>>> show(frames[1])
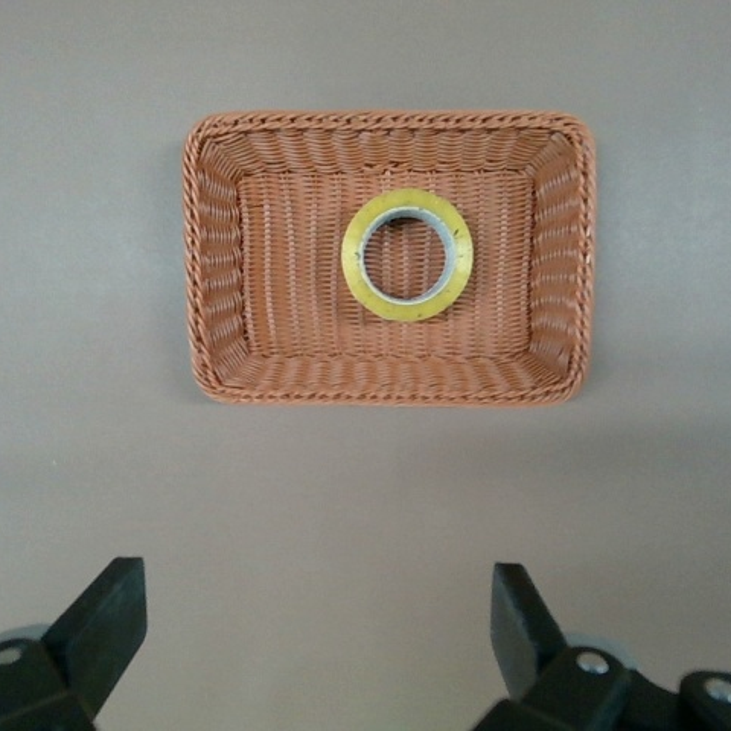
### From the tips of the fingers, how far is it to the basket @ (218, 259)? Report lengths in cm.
The basket @ (218, 259) is 41.6 cm away.

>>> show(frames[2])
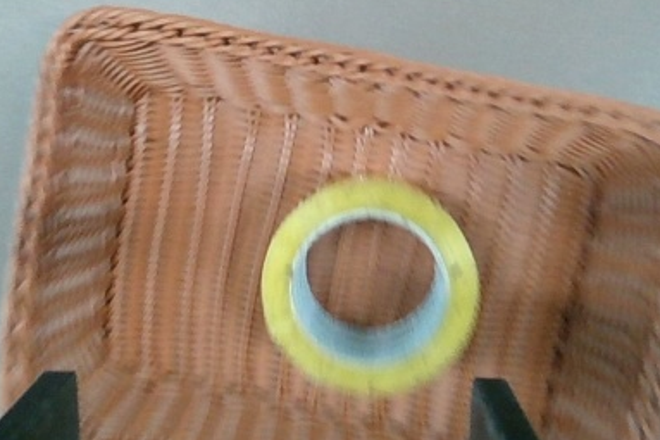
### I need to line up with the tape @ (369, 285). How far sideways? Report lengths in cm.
My estimate is 4.2 cm to the right.

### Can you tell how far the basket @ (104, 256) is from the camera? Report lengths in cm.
That's 40.2 cm.

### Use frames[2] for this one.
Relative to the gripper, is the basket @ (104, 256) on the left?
Yes

